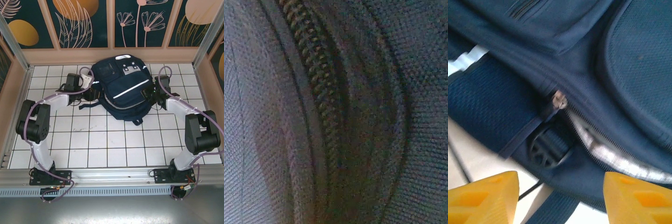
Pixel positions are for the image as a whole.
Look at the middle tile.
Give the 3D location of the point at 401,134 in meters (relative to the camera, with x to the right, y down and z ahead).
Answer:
(0.014, 0.005, 0.075)

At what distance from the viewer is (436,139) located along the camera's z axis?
0.072 metres

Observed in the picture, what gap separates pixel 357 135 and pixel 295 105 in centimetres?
1.6

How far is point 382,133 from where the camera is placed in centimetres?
7.7

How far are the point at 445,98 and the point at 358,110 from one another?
0.018 m

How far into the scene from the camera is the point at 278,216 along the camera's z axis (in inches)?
3.41

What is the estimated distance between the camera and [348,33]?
7.6 cm

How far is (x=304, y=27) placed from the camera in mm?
74

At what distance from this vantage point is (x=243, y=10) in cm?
7.2

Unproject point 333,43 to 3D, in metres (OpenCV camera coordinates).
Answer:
(-0.001, -0.015, 0.076)

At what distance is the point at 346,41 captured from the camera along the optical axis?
0.249 feet

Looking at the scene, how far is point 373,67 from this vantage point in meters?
0.076

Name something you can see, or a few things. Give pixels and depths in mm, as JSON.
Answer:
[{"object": "closed zipper", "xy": [295, 35], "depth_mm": 73}]

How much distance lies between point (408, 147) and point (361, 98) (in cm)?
1.4

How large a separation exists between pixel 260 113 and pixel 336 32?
0.025 m
